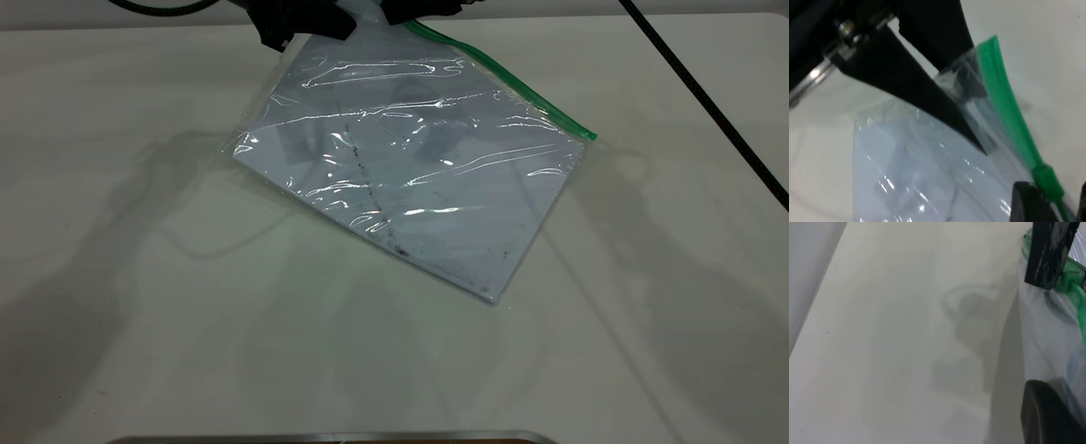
Q: Give me the depth of point <1055, 221>. No need to be exact.
A: ~10 centimetres
Q: Give me the depth of point <846, 221>. No need to be exact.
A: ~26 centimetres
Q: Give me the depth of point <810, 209>. No need to be exact.
A: ~28 centimetres
Q: Give me the depth of point <907, 83>. No need to be exact.
A: ~14 centimetres
Q: Give me the depth of point <1058, 91>. No need to be exact.
A: ~28 centimetres
Q: Give me the depth of point <976, 181>. No need to be exact.
A: ~26 centimetres
Q: What's the depth to point <892, 154>? No need to be exact.
A: ~29 centimetres
Q: How much is the distance from point <1055, 221> to point <892, 154>? No need to be exact.
A: ~20 centimetres
